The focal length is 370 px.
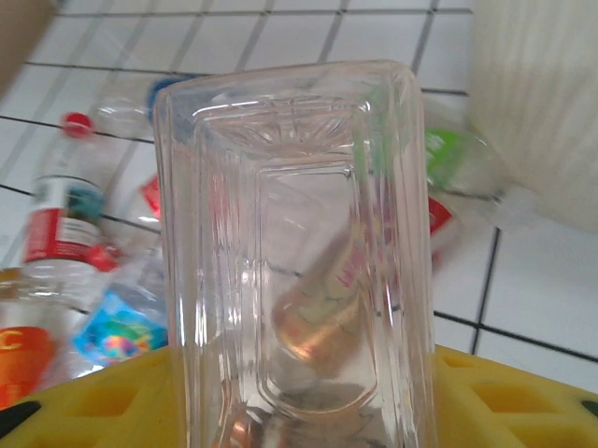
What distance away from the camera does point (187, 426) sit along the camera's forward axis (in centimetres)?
7.7

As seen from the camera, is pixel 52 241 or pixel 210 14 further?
pixel 210 14

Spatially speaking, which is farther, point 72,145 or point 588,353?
point 72,145

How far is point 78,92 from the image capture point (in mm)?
512

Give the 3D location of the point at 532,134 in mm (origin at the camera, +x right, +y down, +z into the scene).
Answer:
(139, -55, 218)

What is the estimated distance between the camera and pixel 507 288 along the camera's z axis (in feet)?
0.870

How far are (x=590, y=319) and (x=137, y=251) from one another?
15.21 inches

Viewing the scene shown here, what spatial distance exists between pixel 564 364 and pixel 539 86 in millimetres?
178

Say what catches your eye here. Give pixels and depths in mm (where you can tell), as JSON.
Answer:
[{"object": "orange-labelled bottle", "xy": [19, 359], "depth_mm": 319}, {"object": "clear bottle", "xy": [294, 243]}, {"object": "red-capped bottle", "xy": [56, 224], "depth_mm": 345}]

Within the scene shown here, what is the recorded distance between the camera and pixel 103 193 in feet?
1.390

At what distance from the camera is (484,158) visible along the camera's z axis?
29.4cm

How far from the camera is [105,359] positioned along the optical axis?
0.271m

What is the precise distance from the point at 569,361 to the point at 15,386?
1.397 feet

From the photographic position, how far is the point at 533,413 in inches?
2.37

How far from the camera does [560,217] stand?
0.264 metres

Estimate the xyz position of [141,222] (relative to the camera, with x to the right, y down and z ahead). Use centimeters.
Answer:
(-16.7, -0.6, 39.0)

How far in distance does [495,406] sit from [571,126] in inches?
7.02
